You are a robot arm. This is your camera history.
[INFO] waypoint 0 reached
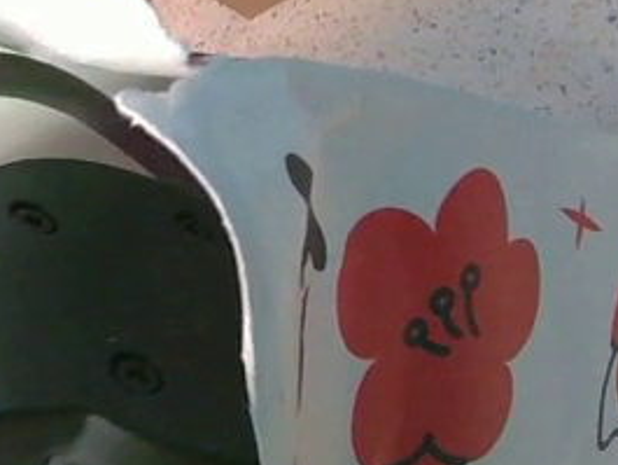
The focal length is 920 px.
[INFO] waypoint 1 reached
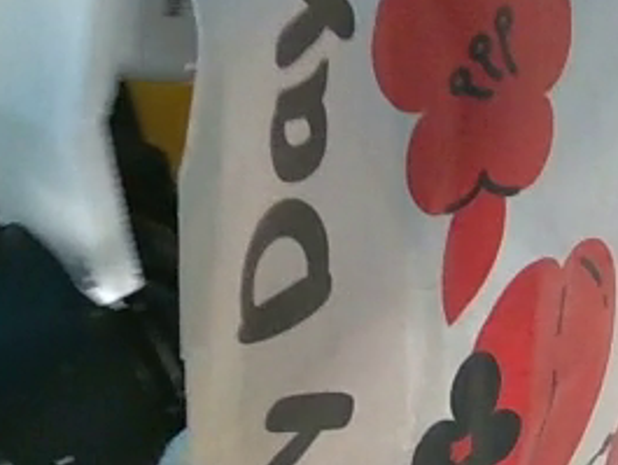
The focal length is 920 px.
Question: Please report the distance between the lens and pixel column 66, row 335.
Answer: 147 millimetres

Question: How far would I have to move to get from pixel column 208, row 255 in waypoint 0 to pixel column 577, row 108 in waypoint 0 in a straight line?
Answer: 261 millimetres

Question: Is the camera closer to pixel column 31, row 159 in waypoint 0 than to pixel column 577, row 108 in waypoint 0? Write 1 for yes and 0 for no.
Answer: 1

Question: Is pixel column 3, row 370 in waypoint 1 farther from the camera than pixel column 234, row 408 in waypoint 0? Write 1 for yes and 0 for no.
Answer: 1

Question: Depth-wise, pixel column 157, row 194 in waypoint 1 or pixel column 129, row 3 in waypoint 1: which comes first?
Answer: Pixel column 129, row 3 in waypoint 1

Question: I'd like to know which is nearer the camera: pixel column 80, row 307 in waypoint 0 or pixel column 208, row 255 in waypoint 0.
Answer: Pixel column 80, row 307 in waypoint 0

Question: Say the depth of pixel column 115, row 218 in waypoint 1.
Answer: 141 millimetres

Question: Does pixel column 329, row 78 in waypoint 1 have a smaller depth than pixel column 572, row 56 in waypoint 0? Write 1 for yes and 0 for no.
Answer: 1

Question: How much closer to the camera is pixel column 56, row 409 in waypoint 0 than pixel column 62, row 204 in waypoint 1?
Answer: 60 millimetres

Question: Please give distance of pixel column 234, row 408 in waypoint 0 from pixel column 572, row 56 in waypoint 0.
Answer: 292 millimetres

